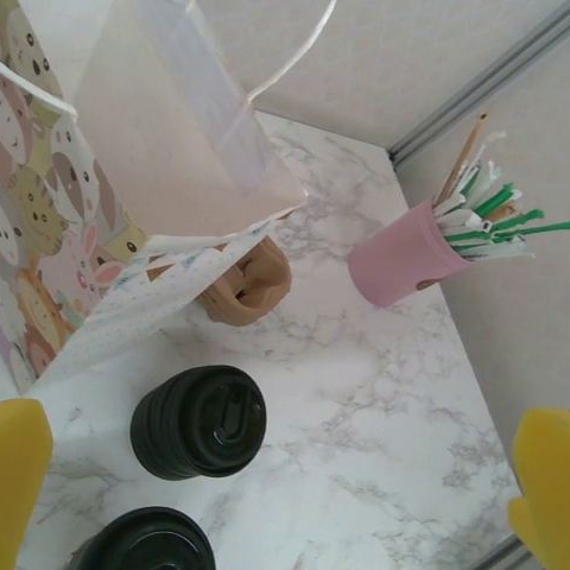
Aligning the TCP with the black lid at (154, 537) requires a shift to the left.
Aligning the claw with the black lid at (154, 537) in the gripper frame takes 7.9 cm left and 20.3 cm down.
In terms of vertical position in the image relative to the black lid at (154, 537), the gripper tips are further up.
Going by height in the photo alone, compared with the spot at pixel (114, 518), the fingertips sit higher.
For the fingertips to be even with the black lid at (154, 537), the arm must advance 10.0 cm.
